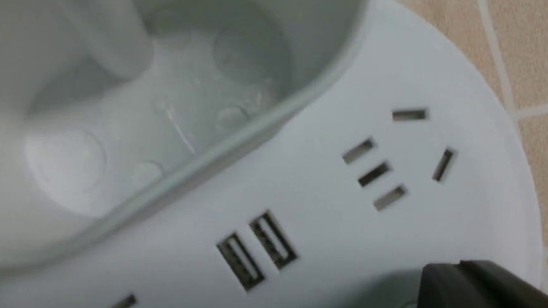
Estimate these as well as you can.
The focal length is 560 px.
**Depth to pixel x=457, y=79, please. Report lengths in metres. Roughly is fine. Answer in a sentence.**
Pixel x=457, y=79 sits 0.12 m from the camera.

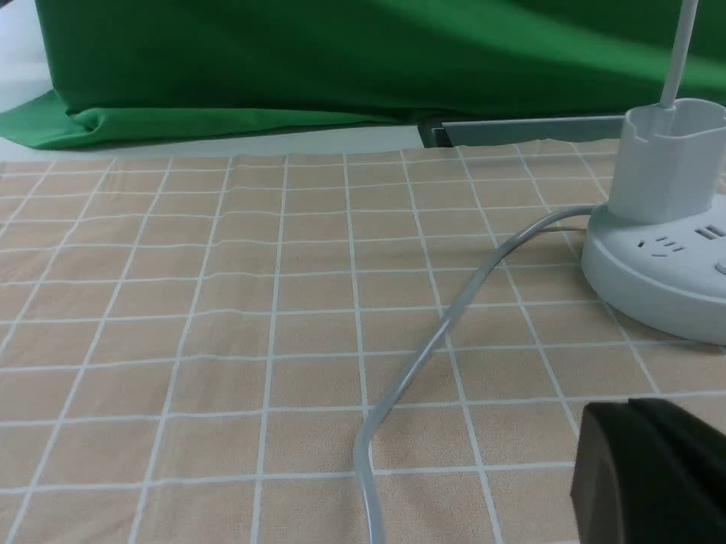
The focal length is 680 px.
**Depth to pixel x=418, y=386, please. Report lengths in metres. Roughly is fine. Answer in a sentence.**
Pixel x=418, y=386 sits 0.35 m from the camera.

